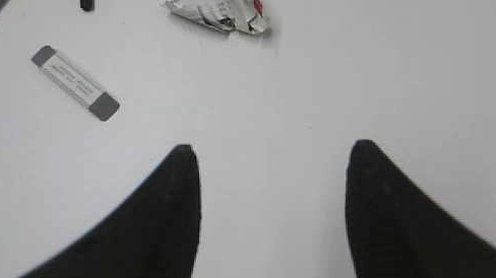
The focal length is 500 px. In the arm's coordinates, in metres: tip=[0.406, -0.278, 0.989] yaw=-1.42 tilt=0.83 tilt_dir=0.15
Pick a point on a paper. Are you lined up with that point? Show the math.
Paper: at (226, 5)
Going straight down, the gripper lands at: (270, 248)
Gap right in the image ~ -0.028 m
Gap up in the image ~ 0.152 m
Image right, in the arm's axes = (cos(yaw), sin(yaw)) = (cos(-1.42), sin(-1.42)) = (0.150, -0.989)
Image up, in the arm's axes = (-sin(yaw), cos(yaw)) = (0.989, 0.150)
Move = gap right * image right + gap up * image up = -0.028 * (0.150, -0.989) + 0.152 * (0.989, 0.150) = (0.146, 0.050) m
Goal = tip + move = (0.406, -0.278) + (0.146, 0.050) = (0.552, -0.228) m
Length of the move = sqrt(0.146**2 + 0.050**2) = 0.154 m
Lined up (within 0.02 m)? 0.154 >= 0.02, so no
